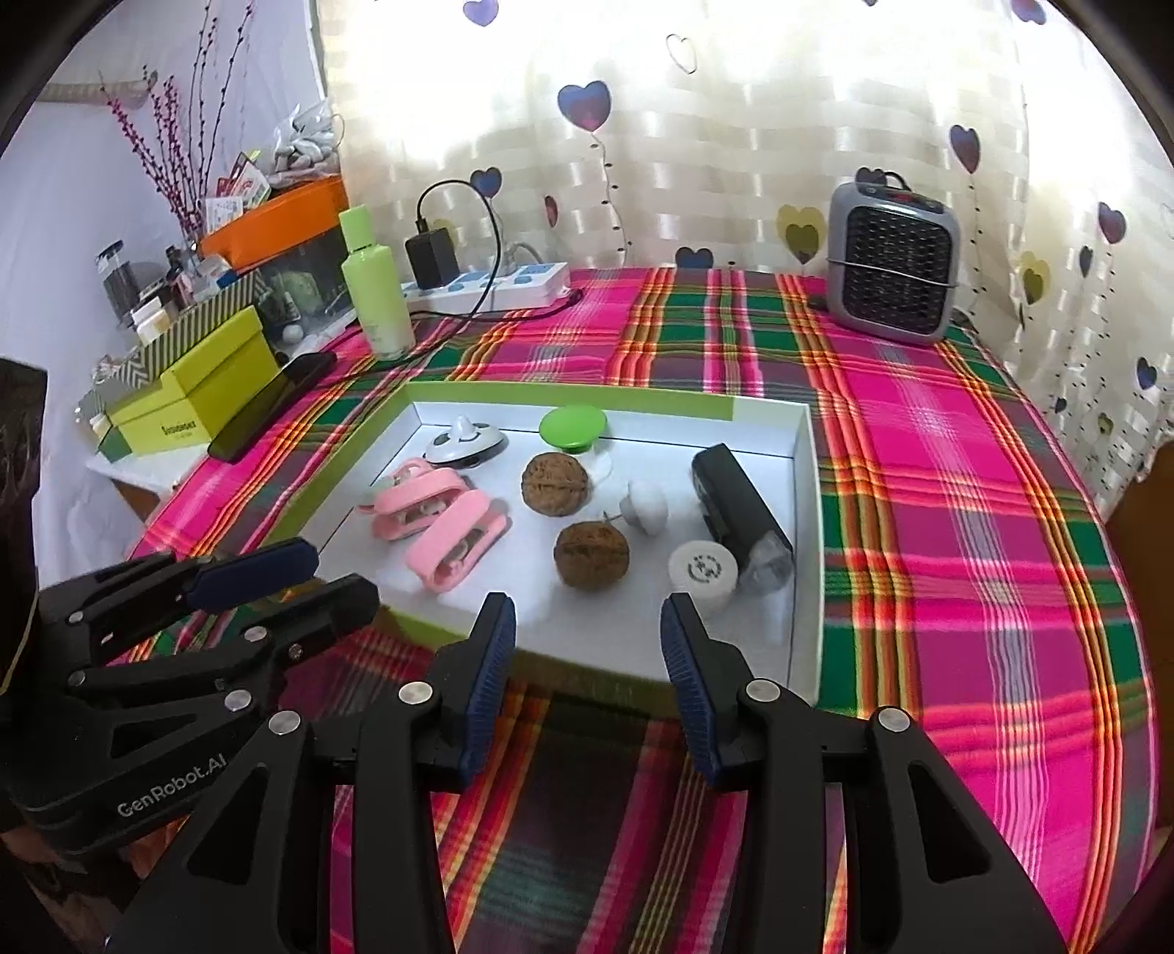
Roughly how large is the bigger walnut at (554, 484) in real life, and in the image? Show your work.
Physical size ≈ 3.1 cm
Opposite edges: (522, 484), (589, 484)
Apparent size = 589 - 522 = 67 px
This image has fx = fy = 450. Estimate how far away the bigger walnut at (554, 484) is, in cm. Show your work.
Distance = focal length * physical size / apparent size = 450 * 3.1 / 67 = 20.8 cm
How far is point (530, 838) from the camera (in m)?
0.116
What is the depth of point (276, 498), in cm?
26.6
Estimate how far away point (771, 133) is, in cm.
34.9
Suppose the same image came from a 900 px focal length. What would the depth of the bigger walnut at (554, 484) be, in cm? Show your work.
Distance = focal length * physical size / apparent size = 900 * 3.1 / 67 = 41.6 cm
